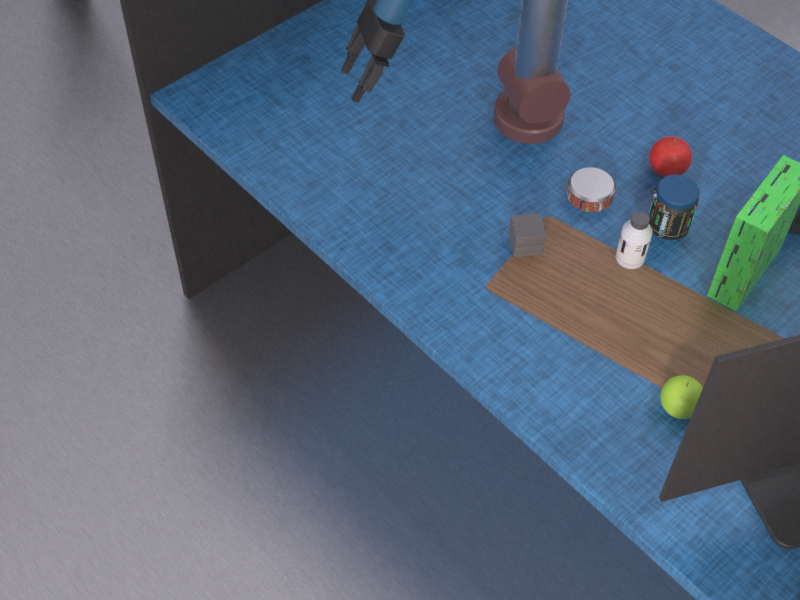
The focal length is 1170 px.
| d(the surface at x=118, y=312, the can at pixel x=591, y=189) | 4.0 feet |
| d(the bottle at pixel x=634, y=241, the box at pixel x=757, y=234) | 0.7 feet |
| d(the surface at x=777, y=517, the jar at pixel x=673, y=207) | 1.8 feet |
